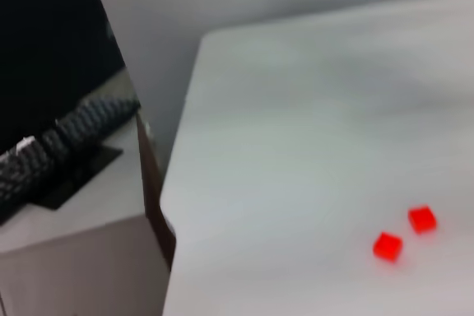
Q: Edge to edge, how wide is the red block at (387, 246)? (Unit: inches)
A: Roughly 0.7in.
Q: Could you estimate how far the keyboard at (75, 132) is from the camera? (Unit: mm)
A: It's 954mm away.
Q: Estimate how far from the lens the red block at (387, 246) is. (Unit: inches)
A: I'd estimate 14.1in.
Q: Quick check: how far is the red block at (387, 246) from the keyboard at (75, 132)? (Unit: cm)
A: About 75.3cm, straight-line.
